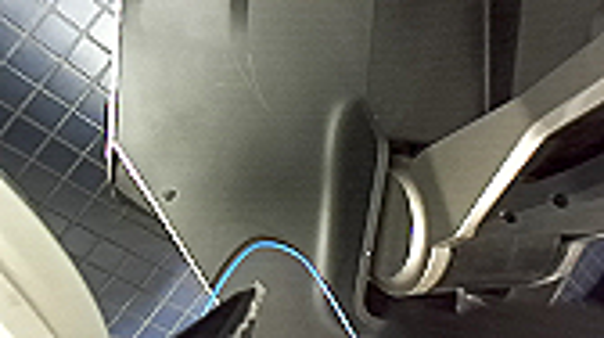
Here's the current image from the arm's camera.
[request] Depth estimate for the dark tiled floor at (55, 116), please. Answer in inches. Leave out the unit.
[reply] 19.5
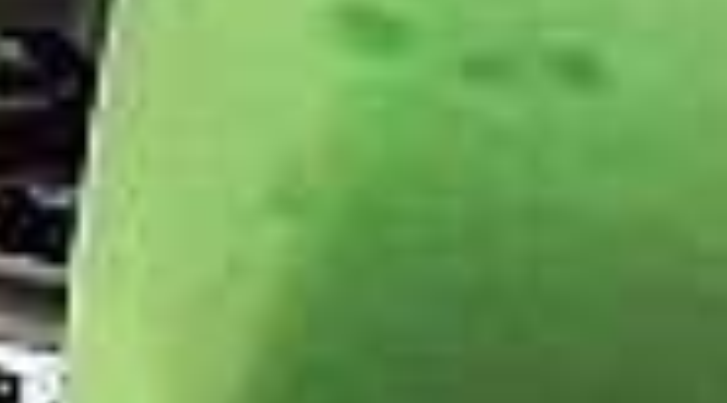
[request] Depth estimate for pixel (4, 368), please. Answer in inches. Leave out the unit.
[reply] 15.3
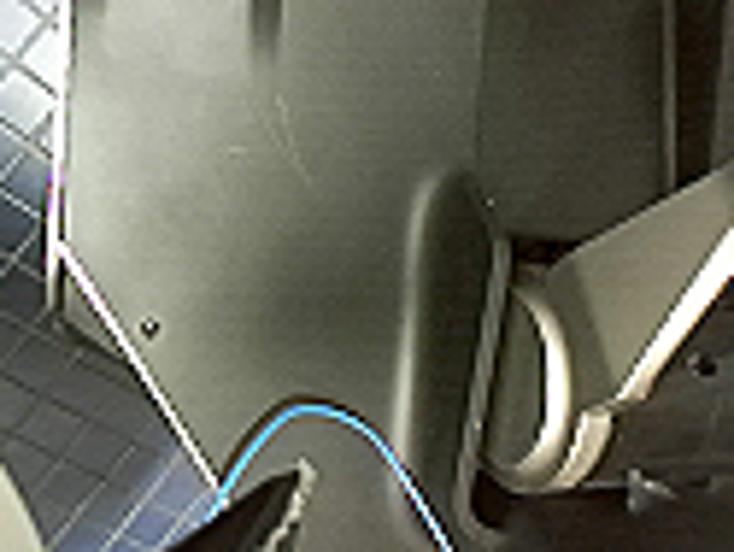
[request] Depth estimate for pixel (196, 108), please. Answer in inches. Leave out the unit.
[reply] 10.8
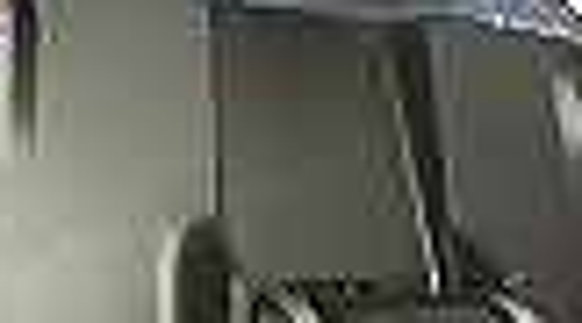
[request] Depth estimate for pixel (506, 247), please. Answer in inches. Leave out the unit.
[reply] 21.1
